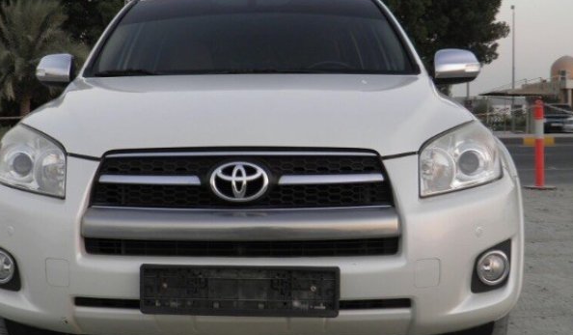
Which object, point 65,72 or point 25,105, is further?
point 25,105

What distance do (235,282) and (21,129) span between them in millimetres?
958

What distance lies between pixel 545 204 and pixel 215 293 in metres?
6.12

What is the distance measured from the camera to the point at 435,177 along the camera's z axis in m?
2.53

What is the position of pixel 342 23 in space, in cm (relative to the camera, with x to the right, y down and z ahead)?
(26, -66, 391)

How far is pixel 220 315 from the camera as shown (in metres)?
2.40

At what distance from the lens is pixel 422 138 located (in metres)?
2.57

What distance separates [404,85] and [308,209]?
903 mm

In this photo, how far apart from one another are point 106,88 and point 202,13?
3.11ft

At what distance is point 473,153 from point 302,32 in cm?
138

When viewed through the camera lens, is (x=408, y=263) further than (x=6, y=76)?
No

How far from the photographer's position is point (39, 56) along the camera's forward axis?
24822 millimetres

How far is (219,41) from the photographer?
146 inches

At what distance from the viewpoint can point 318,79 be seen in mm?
3187

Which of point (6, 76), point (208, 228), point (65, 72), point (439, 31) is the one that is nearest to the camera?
point (208, 228)

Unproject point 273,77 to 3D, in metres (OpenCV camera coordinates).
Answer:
(-0.05, -0.34, 3.21)

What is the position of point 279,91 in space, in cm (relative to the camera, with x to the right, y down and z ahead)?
(-2, -26, 288)

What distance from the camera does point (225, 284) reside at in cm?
239

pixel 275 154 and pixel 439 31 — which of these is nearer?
pixel 275 154

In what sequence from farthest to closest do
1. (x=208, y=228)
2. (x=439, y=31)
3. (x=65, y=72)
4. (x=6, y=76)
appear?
(x=439, y=31) > (x=6, y=76) > (x=65, y=72) > (x=208, y=228)

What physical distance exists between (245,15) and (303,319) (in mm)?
1851

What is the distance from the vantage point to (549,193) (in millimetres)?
8817

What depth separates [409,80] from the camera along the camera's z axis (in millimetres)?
3275
